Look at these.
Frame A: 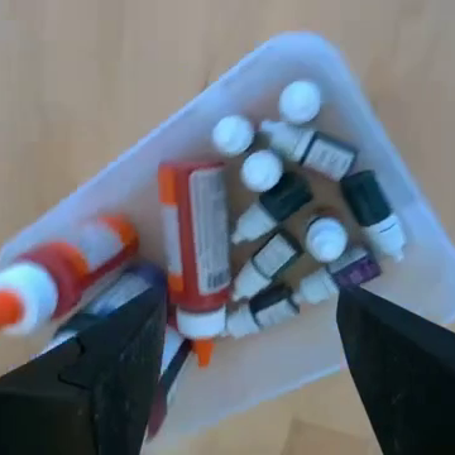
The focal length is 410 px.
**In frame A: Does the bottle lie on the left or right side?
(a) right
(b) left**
a

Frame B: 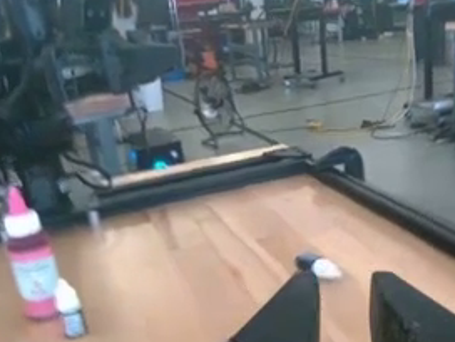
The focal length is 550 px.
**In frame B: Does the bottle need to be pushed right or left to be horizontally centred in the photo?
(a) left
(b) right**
b

